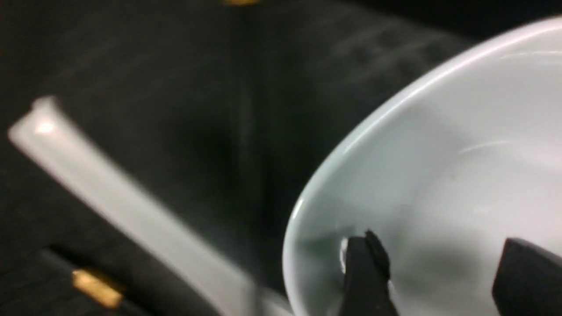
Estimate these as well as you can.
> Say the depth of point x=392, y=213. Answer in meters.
0.146 meters.
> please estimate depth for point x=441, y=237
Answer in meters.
Point x=441, y=237 sits about 0.146 meters away.
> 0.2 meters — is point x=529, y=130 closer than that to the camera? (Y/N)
Y
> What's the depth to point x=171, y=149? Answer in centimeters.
It's about 14.7 centimeters away.
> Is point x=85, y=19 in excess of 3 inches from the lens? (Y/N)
Y
